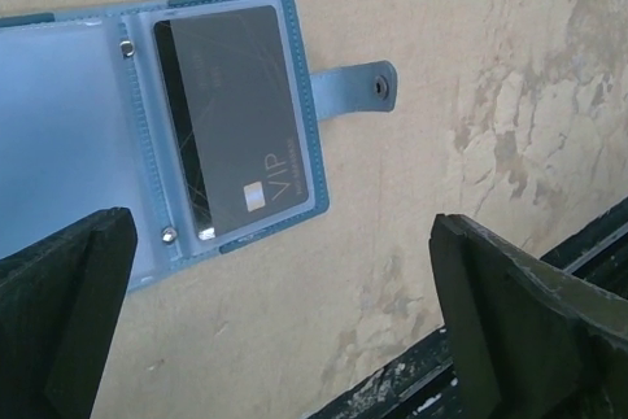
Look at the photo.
(1) how long the grey credit card near column 219, row 49 in real life
A: 2 in B: 3 in C: 1 in D: 5 in
Solution: B
(2) Estimate depth: the grey credit card near column 219, row 49.
A: 9 in B: 6 in C: 12 in D: 18 in
Solution: A
